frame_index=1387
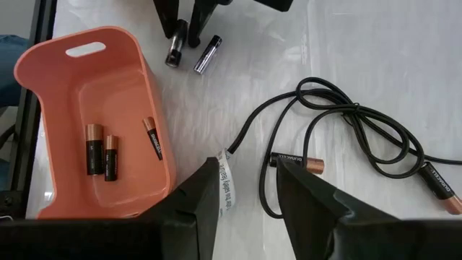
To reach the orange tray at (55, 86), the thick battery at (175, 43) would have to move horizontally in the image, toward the left.
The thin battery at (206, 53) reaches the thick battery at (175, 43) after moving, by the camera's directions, 3cm to the left, 1cm up and 0cm forward.
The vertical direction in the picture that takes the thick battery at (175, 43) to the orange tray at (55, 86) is down.
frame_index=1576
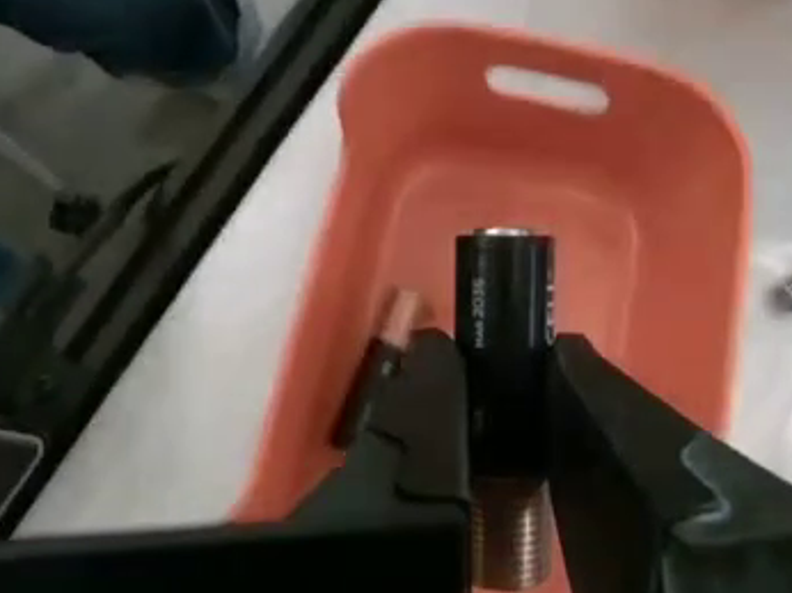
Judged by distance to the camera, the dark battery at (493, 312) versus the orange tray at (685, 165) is closer.
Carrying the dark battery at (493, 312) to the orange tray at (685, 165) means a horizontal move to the right in the frame.
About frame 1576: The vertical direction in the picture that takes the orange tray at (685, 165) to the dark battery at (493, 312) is down.
